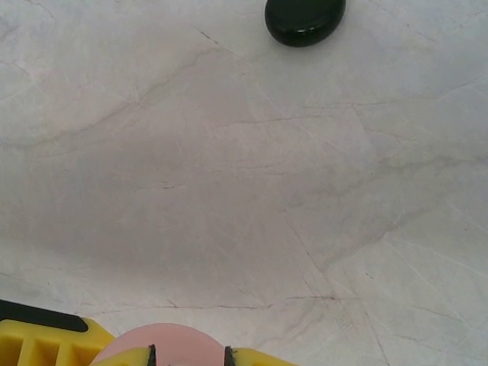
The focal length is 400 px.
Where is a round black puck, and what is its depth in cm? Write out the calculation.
Location: (306, 7)
Edge pixels: (265, 9), (345, 9)
Apparent size = 345 - 265 = 80 px
True size ~ 4.9 cm
Distance from the camera = focal length * true size / apparent size = 400 * 4.9 / 80 = 24.5 cm
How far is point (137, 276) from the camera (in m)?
0.274
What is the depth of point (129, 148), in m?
0.296
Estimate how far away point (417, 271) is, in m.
0.214
